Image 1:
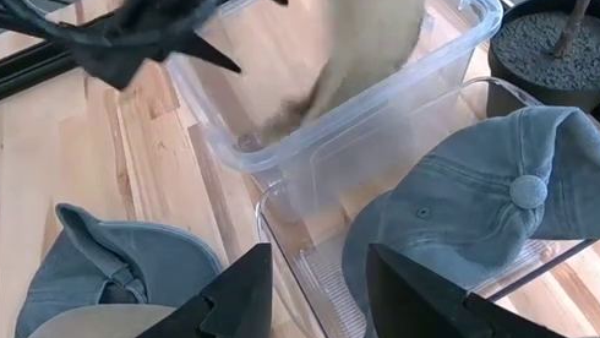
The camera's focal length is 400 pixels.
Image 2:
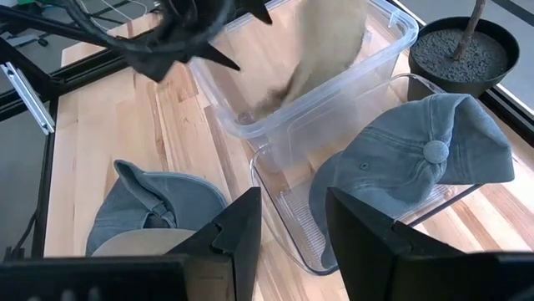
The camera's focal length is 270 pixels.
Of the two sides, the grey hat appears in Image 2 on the right.
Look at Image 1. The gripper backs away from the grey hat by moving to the left.
